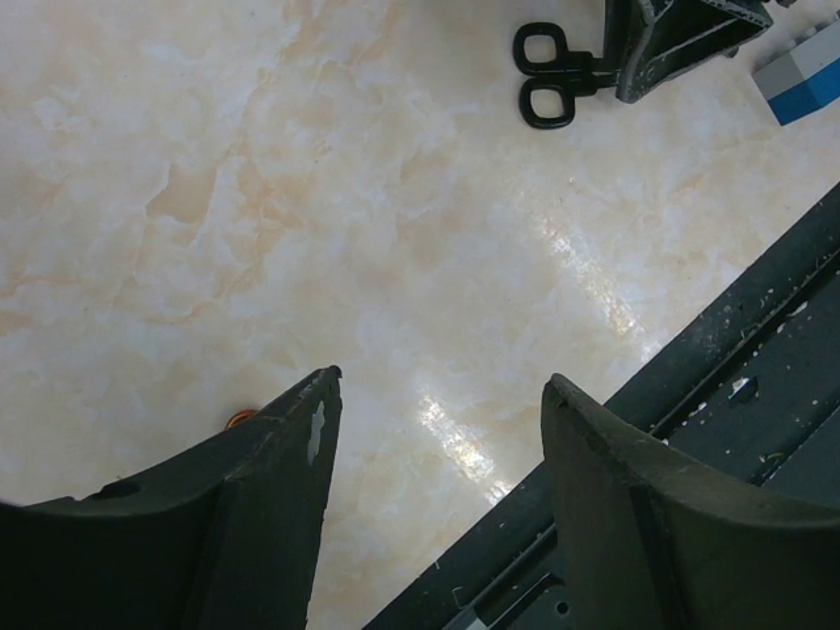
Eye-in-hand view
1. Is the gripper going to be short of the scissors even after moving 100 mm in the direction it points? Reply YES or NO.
YES
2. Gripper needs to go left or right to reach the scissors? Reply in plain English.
The scissors is positioned to the gripper's right.
